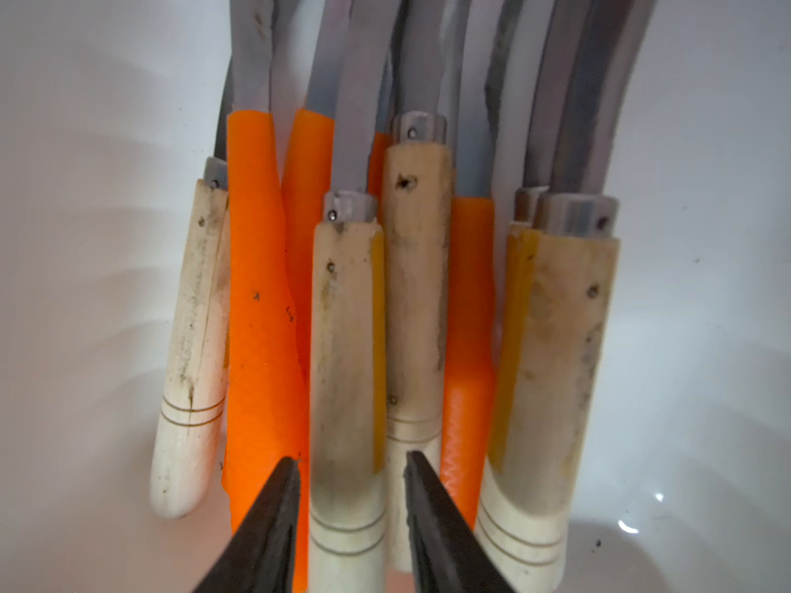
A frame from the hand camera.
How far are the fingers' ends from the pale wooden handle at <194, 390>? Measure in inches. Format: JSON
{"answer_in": 2.8}
